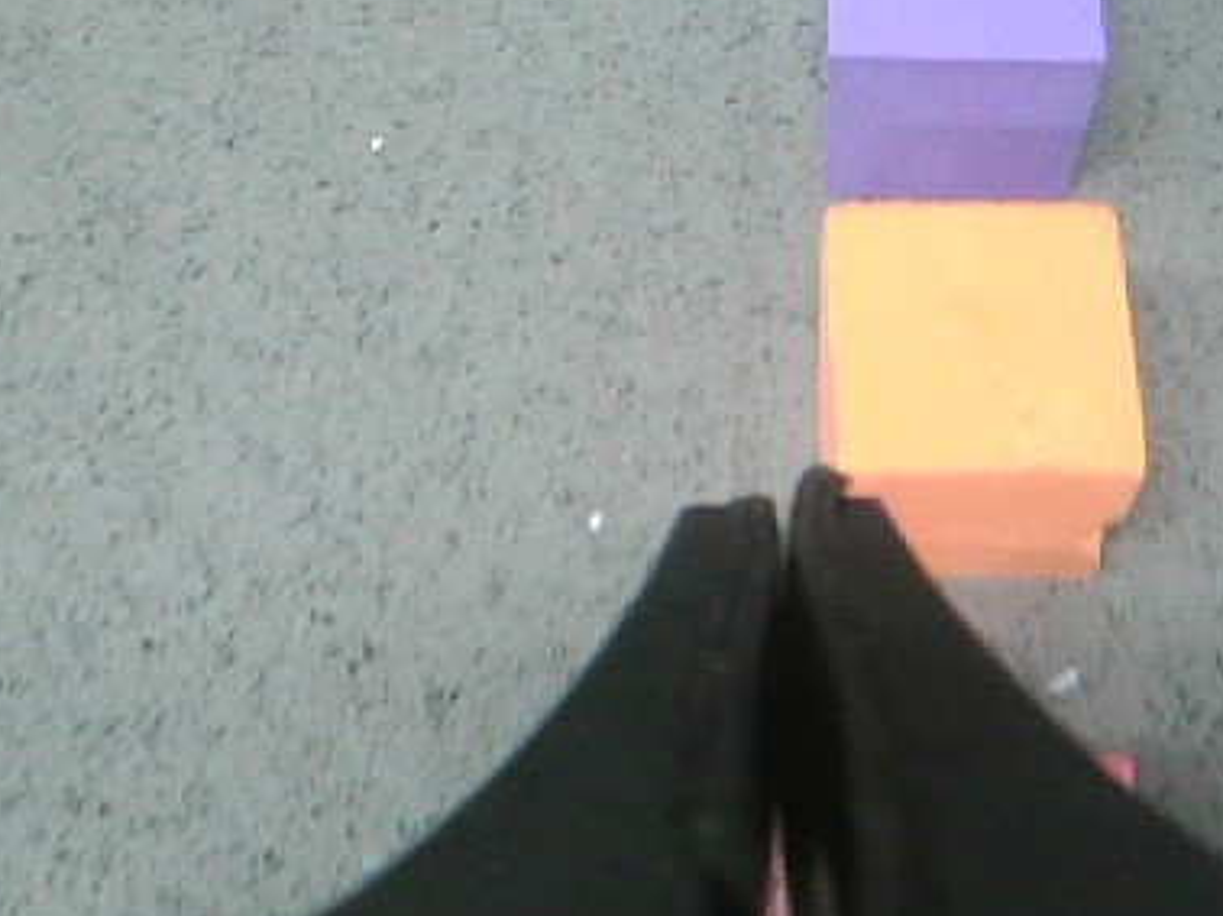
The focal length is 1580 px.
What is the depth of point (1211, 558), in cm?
34.9
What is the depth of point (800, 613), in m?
0.107
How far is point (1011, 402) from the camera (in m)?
0.302
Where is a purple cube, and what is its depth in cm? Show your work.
Location: (965, 33)
Edge pixels: (829, 24), (1101, 24)
Size in the image = 1101 - 829 = 272 px
Actual size ≈ 5.9 cm
Depth = focal length * actual size / size in the image = 1580 * 5.9 / 272 = 34.3 cm
